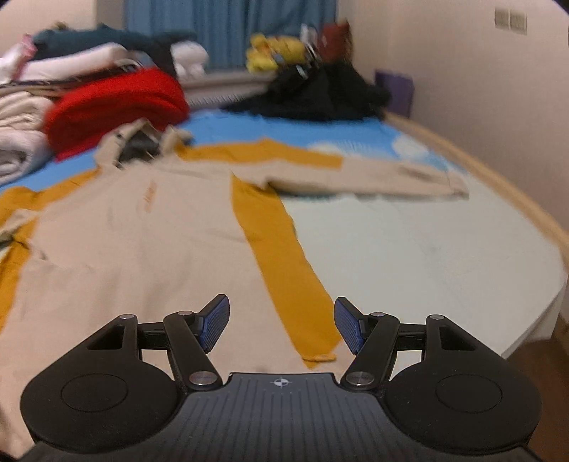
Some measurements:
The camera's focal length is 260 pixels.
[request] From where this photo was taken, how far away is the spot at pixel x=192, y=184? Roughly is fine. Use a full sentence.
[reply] The distance between the lens and the spot at pixel x=192, y=184 is 538 mm.
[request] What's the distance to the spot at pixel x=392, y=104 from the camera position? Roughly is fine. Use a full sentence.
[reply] The depth at the spot at pixel x=392, y=104 is 1258 mm.
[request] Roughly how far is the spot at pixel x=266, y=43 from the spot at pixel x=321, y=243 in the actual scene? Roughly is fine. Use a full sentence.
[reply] As the crow flies, the spot at pixel x=266, y=43 to the spot at pixel x=321, y=243 is 1513 mm.
